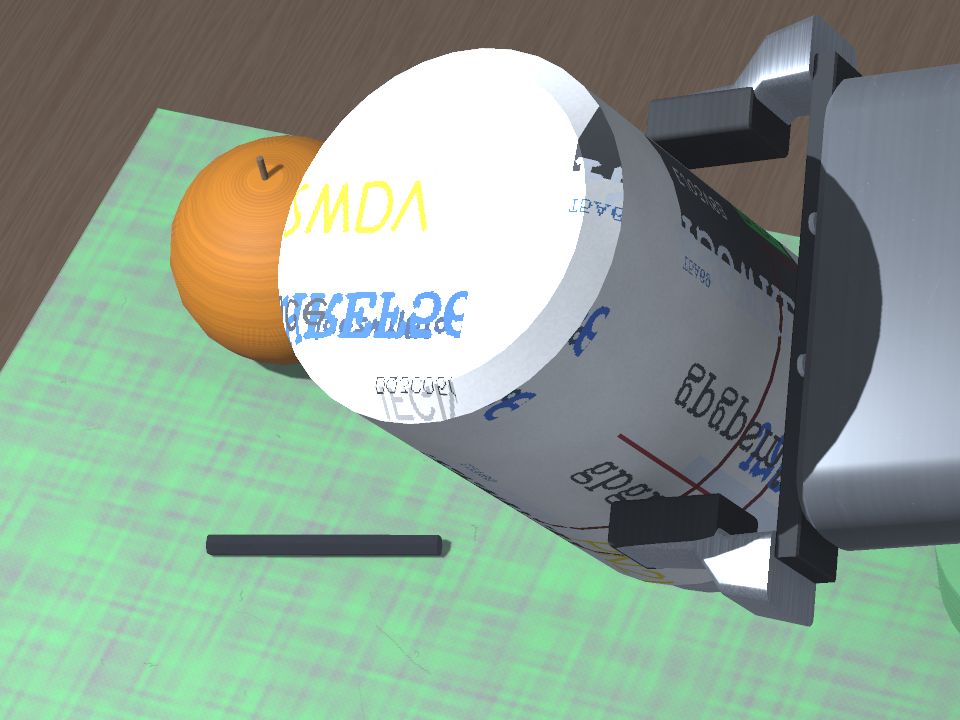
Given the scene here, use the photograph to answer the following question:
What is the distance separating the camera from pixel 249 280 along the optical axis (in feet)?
4.523

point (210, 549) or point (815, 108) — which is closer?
point (815, 108)

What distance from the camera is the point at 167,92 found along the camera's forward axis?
2.594 m

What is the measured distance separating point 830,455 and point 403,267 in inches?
4.02

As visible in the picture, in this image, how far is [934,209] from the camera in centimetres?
87.7

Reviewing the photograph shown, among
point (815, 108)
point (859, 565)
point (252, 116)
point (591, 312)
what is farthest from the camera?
point (252, 116)

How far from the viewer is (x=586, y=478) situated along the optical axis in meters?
0.896

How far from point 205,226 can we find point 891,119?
20.88 inches

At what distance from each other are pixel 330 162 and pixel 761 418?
0.116 meters

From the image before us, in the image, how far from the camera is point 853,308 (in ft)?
2.884

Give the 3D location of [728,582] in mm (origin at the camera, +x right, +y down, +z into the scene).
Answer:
(55, 49, 879)

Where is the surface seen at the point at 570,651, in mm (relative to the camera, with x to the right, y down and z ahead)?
(30, 97, 1331)

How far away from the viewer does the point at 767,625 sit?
1325mm

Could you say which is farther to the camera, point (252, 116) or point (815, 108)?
point (252, 116)

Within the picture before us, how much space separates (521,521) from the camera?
1.369 m

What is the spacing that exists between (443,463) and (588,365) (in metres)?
0.055

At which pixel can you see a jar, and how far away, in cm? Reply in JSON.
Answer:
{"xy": [541, 300], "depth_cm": 85.1}

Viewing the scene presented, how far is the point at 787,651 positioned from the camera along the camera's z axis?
1317 millimetres
